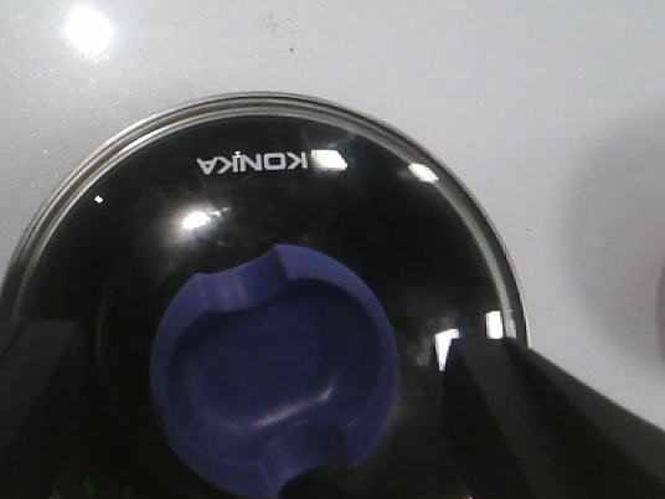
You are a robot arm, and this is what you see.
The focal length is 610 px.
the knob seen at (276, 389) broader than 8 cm no
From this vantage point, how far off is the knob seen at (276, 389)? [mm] 146
